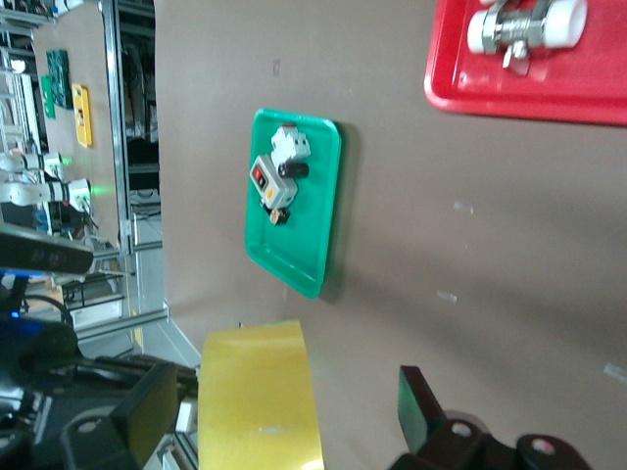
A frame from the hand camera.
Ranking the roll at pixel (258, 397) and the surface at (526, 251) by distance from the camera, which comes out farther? The more distant is the surface at (526, 251).
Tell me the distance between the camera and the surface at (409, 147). That's 548 millimetres.
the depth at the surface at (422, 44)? Depth: 509 millimetres.
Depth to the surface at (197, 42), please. Roughly 1012 millimetres from the viewpoint.
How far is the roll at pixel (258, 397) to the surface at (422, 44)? Close to 505 millimetres.
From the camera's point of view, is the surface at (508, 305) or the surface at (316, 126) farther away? The surface at (316, 126) is deeper.
